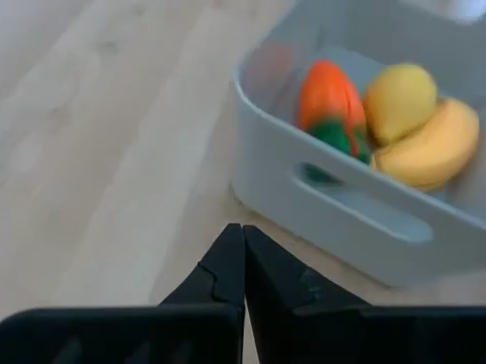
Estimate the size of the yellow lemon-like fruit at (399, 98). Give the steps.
Actual size ≈ 5.0 cm
Endpoints: (368, 120), (431, 78)
Size in pixels = sqrt((431 - 368)^2 + (120 - 78)^2) = 76 px
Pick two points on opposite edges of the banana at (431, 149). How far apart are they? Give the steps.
Actual size ≈ 3.4 cm
Endpoints: (417, 130), (452, 176)
Size in pixels = sqrt((452 - 417)^2 + (176 - 130)^2) = 58 px
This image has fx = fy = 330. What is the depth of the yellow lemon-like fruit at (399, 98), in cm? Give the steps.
Depth = focal length * actual size / size in pixels = 330 * 5.0 / 76 = 21.7 cm
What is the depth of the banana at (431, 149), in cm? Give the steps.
Depth = focal length * actual size / size in pixels = 330 * 3.4 / 58 = 19.3 cm
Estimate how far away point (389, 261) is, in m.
0.157
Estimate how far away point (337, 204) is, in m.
0.148
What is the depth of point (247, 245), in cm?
8.8
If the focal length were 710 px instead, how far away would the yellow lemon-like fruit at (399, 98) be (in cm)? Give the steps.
Depth = focal length * actual size / size in pixels = 710 * 5.0 / 76 = 46.7 cm
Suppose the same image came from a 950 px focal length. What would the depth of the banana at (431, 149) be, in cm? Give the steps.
Depth = focal length * actual size / size in pixels = 950 * 3.4 / 58 = 55.7 cm
